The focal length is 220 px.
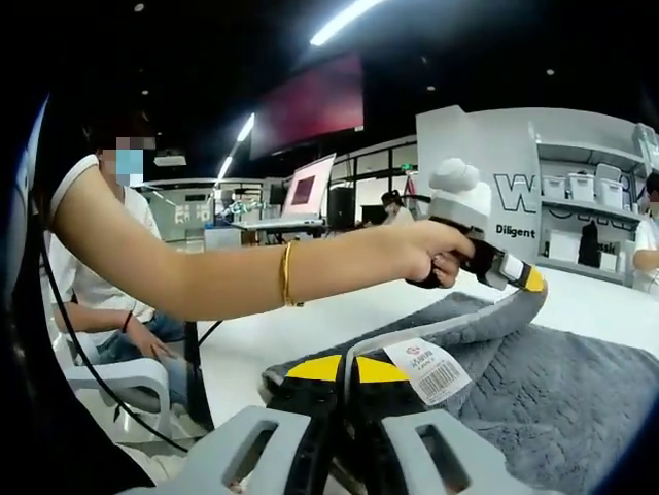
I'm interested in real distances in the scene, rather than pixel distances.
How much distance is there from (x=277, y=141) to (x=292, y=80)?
0.310m

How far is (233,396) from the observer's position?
0.453 feet

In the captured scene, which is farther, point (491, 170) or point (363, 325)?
point (491, 170)

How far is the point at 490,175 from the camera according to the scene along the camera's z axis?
2.116m

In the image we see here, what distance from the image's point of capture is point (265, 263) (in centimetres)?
18.8

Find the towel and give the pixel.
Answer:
[557,396]

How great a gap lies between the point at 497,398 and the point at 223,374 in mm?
241

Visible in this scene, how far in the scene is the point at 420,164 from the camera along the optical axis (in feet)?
8.904

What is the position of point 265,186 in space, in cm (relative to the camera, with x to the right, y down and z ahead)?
(-210.9, -199.9, 558.3)

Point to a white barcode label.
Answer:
[432,370]

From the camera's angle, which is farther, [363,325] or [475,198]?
[363,325]

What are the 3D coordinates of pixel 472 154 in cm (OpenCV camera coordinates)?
(165.2, -130.6, 215.3)

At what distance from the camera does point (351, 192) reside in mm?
2970

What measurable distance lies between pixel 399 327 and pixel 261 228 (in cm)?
49.8

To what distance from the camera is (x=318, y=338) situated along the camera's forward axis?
0.817ft

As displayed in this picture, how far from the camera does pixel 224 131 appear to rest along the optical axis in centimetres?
322.5

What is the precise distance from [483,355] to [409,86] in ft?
9.698

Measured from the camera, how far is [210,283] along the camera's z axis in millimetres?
175
